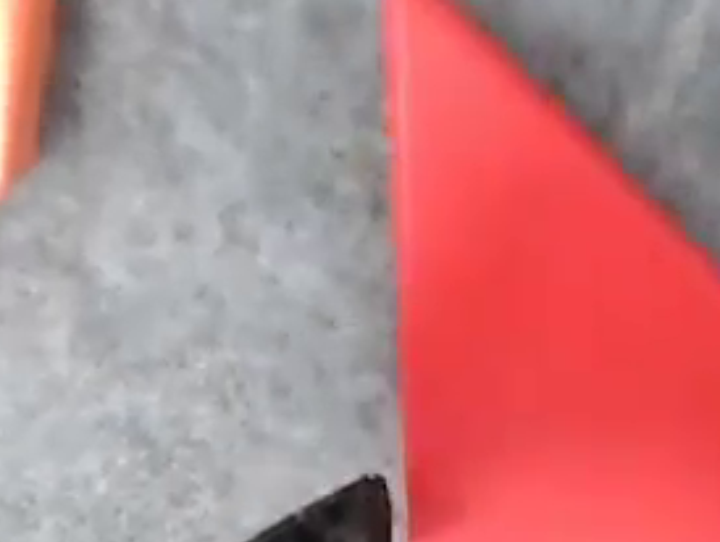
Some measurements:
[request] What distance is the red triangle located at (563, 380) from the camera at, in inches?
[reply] It's about 4.5 in away.
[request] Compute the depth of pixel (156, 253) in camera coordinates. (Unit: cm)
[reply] Roughly 12.7 cm from the viewpoint.
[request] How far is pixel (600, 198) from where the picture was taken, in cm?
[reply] 11.3 cm.
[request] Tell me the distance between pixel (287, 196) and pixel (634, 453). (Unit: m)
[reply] Around 0.044 m.
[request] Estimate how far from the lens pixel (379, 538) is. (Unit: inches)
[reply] Estimated at 4.6 in.
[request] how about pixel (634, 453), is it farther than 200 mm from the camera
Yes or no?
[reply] no
